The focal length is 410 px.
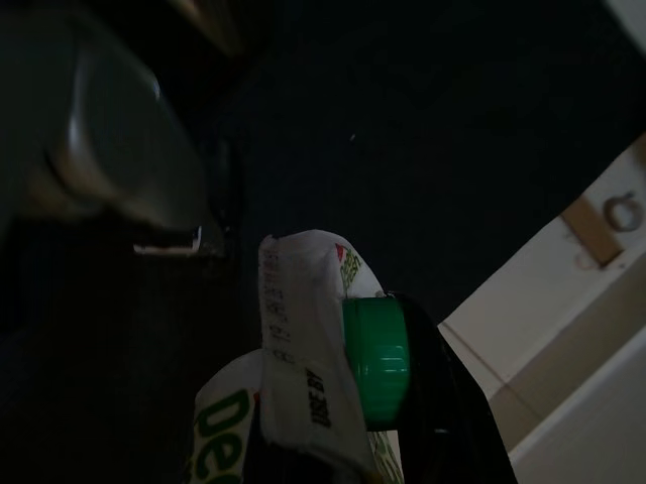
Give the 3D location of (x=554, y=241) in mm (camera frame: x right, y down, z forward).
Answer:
(359, 9, 630)

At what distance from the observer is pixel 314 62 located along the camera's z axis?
0.547m

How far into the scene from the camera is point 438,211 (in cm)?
59.8

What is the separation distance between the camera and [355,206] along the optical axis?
0.583m

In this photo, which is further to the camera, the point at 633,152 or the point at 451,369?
the point at 633,152

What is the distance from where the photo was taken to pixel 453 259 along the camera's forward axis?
0.614 m

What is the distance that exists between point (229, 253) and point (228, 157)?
13.2cm

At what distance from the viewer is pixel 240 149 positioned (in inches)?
21.82

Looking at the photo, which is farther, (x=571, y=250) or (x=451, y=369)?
(x=571, y=250)

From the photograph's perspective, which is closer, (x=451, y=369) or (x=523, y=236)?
(x=451, y=369)

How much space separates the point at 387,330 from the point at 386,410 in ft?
0.045

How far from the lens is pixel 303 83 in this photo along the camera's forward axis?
0.549 meters

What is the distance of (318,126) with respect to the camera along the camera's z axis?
0.560 m

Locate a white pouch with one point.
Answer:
[298, 352]

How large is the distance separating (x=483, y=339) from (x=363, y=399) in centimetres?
63.7

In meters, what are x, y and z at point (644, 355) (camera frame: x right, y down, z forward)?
(0.434, 0.162, 0.550)

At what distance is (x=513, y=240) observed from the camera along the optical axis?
0.620 m

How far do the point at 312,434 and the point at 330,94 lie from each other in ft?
1.753
